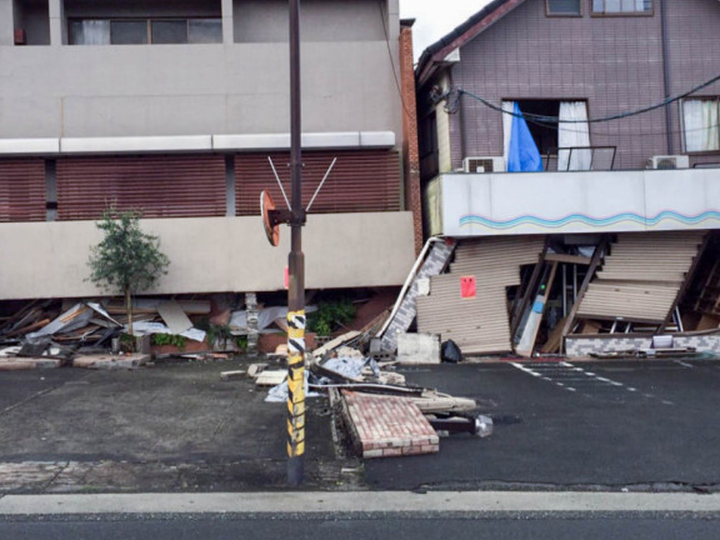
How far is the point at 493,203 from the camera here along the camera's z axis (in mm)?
15271

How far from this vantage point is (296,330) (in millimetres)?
7080

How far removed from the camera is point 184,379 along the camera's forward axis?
1338 centimetres

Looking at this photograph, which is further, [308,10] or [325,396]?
[308,10]

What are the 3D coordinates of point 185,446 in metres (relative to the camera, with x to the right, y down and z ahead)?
(-2.13, 2.15, 8.50)

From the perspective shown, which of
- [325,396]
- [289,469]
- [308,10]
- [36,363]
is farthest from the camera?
[308,10]

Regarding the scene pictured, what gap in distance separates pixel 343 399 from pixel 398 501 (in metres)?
3.58

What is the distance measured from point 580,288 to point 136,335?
411 inches

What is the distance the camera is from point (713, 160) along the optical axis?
54.6ft

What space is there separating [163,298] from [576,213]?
992 centimetres

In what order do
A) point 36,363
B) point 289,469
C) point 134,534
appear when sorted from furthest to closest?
point 36,363 > point 289,469 > point 134,534

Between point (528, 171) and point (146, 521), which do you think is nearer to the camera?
point (146, 521)

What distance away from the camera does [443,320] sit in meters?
15.9

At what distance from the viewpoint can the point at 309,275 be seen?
16.5 metres

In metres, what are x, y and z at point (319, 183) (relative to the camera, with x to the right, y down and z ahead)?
(-1.01, -2.16, 17.00)

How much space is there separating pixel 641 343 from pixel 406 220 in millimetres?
6015

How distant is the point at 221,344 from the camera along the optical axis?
659 inches

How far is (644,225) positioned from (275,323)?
8822mm

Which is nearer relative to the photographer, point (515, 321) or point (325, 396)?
point (325, 396)

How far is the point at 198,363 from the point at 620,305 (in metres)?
9.70

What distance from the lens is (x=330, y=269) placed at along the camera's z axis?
16733 mm

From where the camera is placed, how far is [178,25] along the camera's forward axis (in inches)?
703

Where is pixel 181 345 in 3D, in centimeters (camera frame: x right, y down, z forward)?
(-426, 180, 1650)
